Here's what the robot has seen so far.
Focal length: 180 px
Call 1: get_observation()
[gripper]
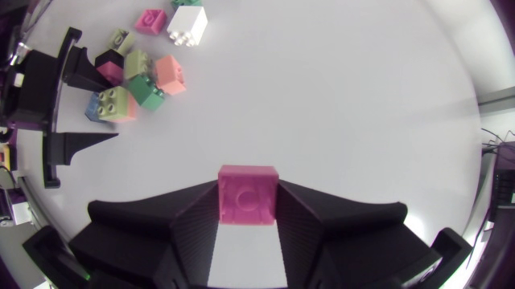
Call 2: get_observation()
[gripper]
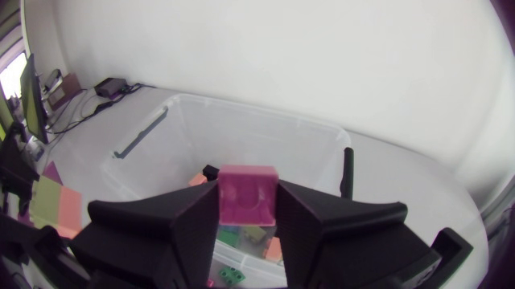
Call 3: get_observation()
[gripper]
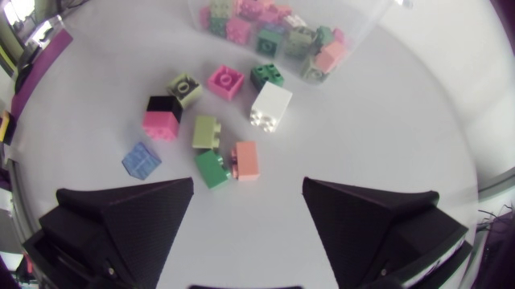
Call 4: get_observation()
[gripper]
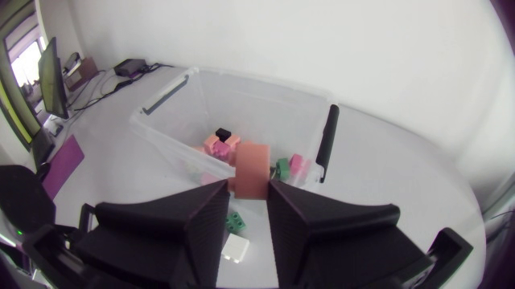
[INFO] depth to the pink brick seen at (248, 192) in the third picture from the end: 90 millimetres
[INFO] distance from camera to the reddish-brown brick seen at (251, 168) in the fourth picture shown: 100 millimetres
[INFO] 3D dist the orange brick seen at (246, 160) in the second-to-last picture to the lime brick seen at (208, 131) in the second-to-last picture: 45 millimetres
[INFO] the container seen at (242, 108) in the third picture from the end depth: 257 millimetres
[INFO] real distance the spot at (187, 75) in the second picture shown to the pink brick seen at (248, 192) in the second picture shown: 625 millimetres
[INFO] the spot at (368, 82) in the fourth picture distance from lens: 432 millimetres
